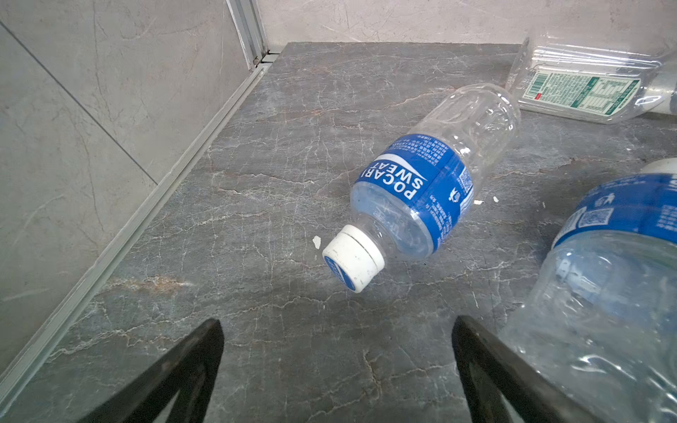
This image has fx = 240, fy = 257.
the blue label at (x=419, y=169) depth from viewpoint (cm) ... 13.0
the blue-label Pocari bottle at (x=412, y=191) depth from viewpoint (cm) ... 12.5
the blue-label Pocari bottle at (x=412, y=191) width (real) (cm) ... 5.6
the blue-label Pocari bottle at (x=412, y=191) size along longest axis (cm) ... 15.8
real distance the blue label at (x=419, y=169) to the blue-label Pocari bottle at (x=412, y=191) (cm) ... 1.4
